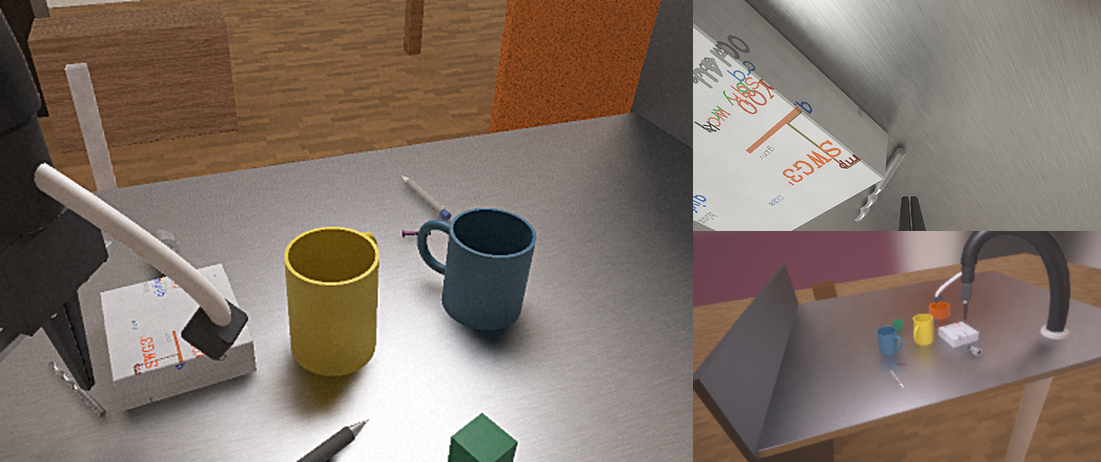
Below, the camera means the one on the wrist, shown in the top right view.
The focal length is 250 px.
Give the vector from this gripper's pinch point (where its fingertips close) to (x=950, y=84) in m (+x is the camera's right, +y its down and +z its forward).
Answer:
(0.023, -0.060, 0.006)

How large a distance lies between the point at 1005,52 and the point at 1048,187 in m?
0.114

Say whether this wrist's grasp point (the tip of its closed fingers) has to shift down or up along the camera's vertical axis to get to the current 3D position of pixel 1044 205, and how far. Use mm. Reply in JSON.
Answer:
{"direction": "down", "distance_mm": 26}

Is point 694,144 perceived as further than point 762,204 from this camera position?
No

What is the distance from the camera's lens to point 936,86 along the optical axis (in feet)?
0.440

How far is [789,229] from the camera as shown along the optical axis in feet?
0.492

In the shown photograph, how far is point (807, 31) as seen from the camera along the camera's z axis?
4.67 inches

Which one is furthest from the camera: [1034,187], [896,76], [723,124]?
[1034,187]

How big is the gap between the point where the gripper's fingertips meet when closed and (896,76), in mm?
65

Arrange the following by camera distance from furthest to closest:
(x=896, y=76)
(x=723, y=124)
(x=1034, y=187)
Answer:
(x=1034, y=187)
(x=896, y=76)
(x=723, y=124)

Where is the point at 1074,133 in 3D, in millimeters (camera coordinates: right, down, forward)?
(108, 11, 151)

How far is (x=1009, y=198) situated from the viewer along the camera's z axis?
18.7cm

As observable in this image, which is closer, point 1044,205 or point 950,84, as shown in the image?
point 950,84

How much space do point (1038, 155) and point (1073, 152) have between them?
0.021 m

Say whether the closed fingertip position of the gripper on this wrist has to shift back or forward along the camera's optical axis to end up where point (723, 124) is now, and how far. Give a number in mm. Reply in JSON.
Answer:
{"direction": "back", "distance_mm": 22}

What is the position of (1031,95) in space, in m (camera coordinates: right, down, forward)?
(0.074, -0.011, 0.136)

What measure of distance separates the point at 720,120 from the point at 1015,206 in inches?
7.86

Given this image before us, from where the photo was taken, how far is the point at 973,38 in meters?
0.119

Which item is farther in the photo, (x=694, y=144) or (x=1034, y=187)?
(x=1034, y=187)

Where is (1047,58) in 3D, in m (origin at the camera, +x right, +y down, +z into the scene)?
(0.076, -0.029, 0.124)

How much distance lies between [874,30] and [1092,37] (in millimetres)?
104

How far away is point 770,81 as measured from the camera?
0.096 m

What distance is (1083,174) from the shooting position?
0.560ft

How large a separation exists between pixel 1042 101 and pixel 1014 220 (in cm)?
11.4

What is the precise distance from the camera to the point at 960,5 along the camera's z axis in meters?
0.111

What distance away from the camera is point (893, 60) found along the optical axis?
0.126 metres

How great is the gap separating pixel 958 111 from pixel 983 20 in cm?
5.1
